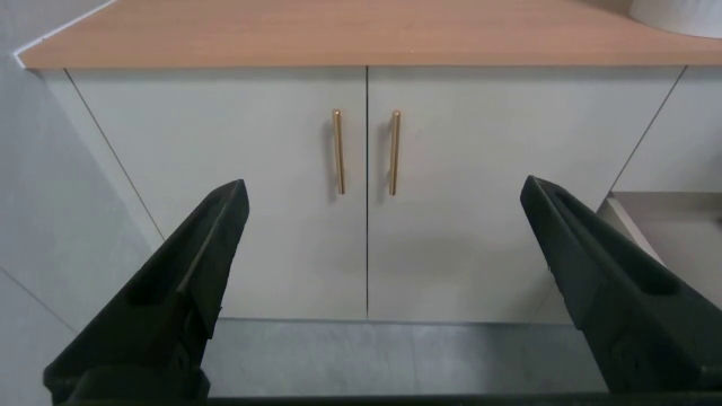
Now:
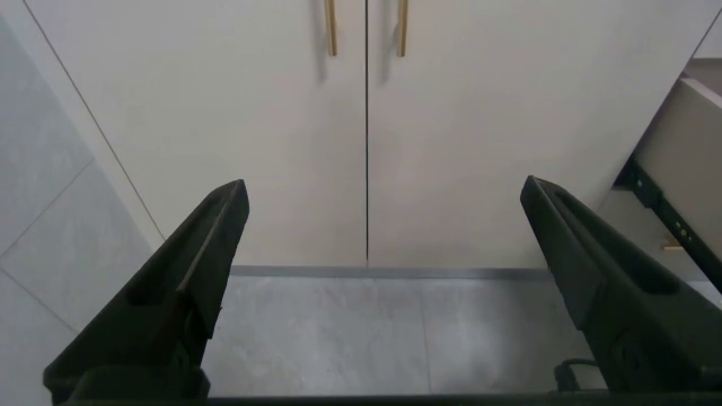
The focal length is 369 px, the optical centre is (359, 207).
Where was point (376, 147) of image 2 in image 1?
[374, 242]
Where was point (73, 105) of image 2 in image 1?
[141, 216]
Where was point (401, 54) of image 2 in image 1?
[392, 193]
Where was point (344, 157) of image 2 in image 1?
[349, 248]
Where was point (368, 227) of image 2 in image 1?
[367, 293]
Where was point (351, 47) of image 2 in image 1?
[355, 184]
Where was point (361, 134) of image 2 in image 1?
[362, 235]
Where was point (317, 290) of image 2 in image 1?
[324, 334]
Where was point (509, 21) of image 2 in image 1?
[473, 170]
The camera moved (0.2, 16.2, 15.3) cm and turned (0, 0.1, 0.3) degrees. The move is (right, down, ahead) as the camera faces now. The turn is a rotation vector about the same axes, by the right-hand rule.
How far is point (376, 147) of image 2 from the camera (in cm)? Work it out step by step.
Match in image 1: (374, 242)
Lens distortion: small
With the camera's turn undone = (374, 242) rotated by (0, -0.1, -0.3) degrees = (374, 242)
Disparity in y = 242 - 147 = 95 px
Pixels from centre = 242 - 207 = 35 px
Depth = (focal length * move down - pixels from centre * move ahead) / disparity = (369 * 16.2 - 35 * 15.3) / 95 = (5977.8 - 535.5) / 95 = 5442.3 / 95 = 57.3 cm
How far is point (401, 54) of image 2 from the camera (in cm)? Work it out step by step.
Match in image 1: (392, 193)
Lens distortion: small
With the camera's turn undone = (392, 193) rotated by (0, -0.1, -0.3) degrees = (391, 193)
Disparity in y = 193 - 54 = 139 px
Pixels from centre = 193 - 207 = -14 px
Depth = (focal length * move down - pixels from centre * move ahead) / disparity = (369 * 16.2 - (-14) * 15.3) / 139 = (5977.8 - (-214.2)) / 139 = 6192 / 139 = 44.5 cm
